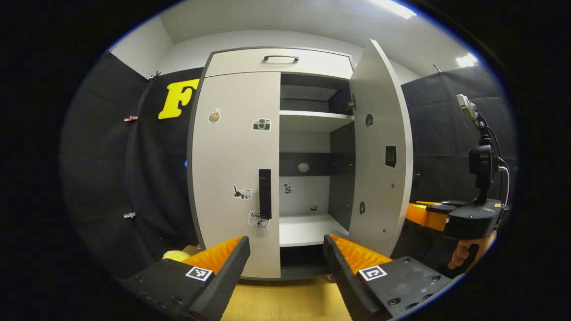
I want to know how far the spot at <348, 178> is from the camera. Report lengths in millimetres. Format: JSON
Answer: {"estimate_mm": 534}
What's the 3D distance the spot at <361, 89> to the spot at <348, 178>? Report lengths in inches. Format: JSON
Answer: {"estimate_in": 13.8}
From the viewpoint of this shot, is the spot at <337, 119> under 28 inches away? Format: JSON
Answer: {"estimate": true}
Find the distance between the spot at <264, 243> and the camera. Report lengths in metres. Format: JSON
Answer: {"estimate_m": 0.424}
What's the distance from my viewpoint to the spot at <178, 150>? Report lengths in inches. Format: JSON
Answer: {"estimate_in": 29.5}
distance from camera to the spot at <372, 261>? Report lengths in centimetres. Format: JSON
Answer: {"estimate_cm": 7.7}
